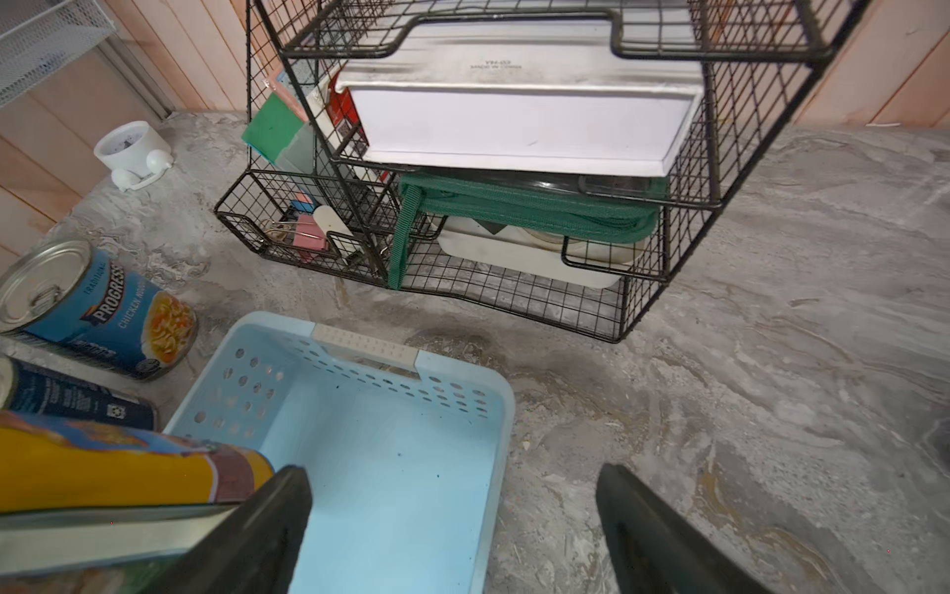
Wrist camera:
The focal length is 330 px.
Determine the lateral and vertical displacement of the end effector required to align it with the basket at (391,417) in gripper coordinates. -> left 5.8 centimeters, down 12.7 centimeters
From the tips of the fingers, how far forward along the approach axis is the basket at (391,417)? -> 14.6 centimeters
